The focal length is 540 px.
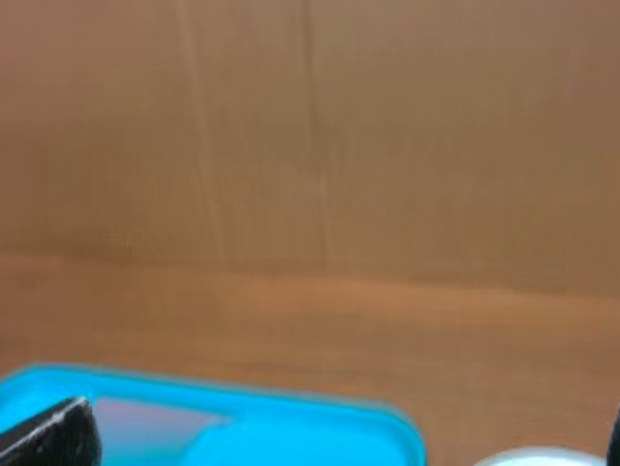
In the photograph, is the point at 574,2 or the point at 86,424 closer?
the point at 86,424

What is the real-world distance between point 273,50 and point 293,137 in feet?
0.314

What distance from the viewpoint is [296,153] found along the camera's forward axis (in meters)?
0.614

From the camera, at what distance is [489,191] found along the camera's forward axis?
569 mm

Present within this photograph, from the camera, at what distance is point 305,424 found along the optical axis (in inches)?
18.52

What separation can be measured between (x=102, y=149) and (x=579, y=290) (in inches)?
23.64

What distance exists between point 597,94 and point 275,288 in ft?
1.351

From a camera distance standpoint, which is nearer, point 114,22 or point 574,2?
point 574,2

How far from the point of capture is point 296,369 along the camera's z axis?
53.4cm

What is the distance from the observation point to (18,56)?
0.657 metres

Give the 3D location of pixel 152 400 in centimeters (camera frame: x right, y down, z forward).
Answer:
(-14.8, 15.8, 51.3)

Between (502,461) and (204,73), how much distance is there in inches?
18.98

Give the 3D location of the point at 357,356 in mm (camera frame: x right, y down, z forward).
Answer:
(49, 125, 540)

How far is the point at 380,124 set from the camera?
0.570 metres

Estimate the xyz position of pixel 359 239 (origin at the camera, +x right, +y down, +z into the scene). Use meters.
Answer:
(0.061, 0.008, 0.644)

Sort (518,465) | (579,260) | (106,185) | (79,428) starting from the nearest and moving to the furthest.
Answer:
(79,428) < (518,465) < (579,260) < (106,185)

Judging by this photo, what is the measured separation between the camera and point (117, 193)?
713 mm

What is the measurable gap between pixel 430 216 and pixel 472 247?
0.062 meters

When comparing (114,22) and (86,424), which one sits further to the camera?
(114,22)

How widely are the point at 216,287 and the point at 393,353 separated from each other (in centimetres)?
24.9

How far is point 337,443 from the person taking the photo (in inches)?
17.60

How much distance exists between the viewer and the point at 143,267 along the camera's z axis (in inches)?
28.84

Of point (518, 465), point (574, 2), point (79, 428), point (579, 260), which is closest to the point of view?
point (79, 428)
